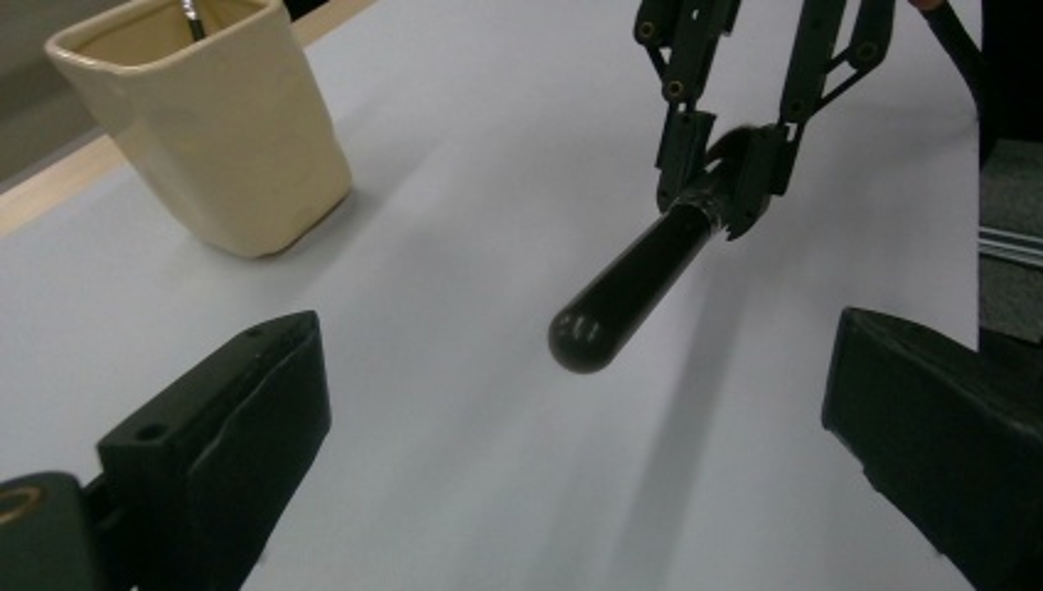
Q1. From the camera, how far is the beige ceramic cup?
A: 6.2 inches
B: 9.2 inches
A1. B

